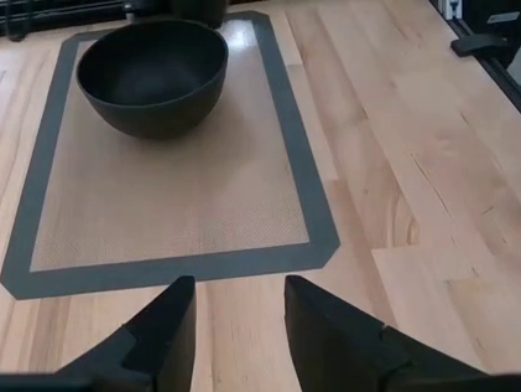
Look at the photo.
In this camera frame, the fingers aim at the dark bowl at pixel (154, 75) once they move up.
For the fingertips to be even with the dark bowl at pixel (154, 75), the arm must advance 38.8 cm.
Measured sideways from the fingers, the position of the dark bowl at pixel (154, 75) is 7.1 cm to the left.
